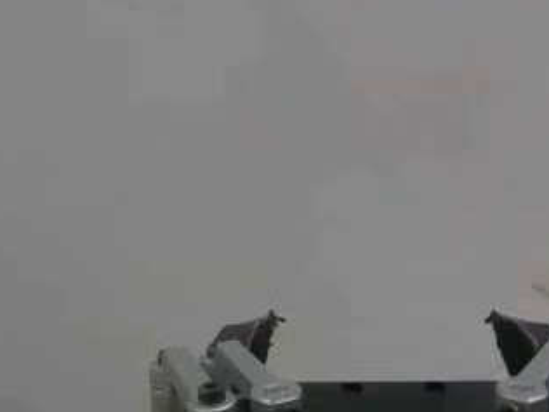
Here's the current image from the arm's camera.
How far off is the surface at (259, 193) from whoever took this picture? 0.674m
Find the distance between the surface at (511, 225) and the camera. 0.665m
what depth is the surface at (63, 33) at 0.663m
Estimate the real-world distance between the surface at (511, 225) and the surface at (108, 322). 0.493m
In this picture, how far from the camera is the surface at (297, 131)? 0.663m
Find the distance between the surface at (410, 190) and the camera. 0.665m
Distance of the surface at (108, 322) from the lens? 0.702m
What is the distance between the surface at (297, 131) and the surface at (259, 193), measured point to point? 0.085m
